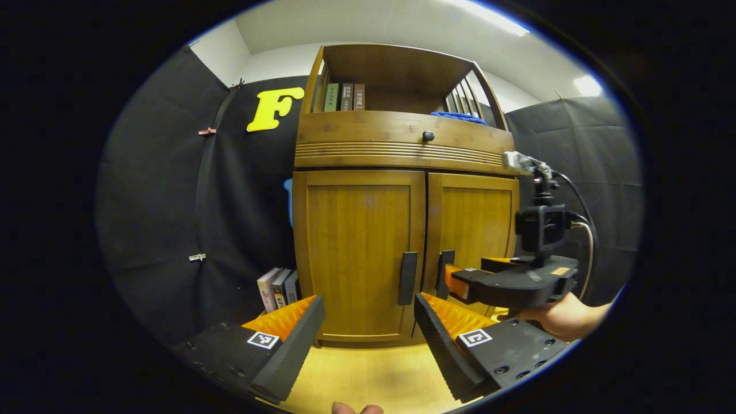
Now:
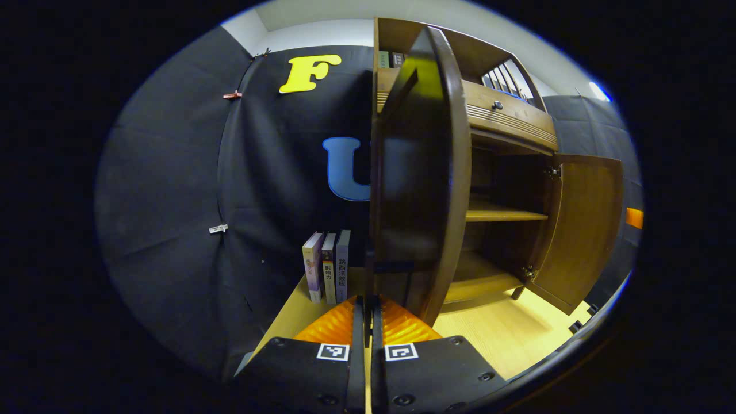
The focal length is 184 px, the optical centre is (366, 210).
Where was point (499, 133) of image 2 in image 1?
[429, 168]
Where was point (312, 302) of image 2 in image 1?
hidden
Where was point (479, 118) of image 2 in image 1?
[404, 157]
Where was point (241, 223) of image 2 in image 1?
[217, 253]
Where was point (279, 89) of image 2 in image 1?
[247, 127]
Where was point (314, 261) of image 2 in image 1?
[268, 293]
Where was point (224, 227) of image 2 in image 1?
[202, 256]
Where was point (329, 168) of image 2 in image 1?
[290, 208]
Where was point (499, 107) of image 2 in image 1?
[430, 138]
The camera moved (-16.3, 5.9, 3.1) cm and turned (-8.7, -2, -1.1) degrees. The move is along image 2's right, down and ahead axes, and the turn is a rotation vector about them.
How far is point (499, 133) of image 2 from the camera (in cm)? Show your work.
Match in image 1: (429, 168)
Lens distortion: too large to triangulate
Depth ≈ 32.5 cm
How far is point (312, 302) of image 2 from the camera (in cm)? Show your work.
Match in image 1: hidden, so can't triangulate
Depth ≈ 57.0 cm
